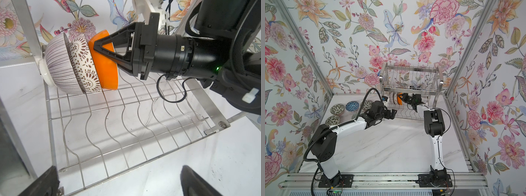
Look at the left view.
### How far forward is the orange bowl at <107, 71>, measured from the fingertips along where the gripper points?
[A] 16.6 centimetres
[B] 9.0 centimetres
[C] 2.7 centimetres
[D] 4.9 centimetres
[A] 16.6 centimetres

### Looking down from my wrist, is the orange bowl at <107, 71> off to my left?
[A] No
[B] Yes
[B] Yes

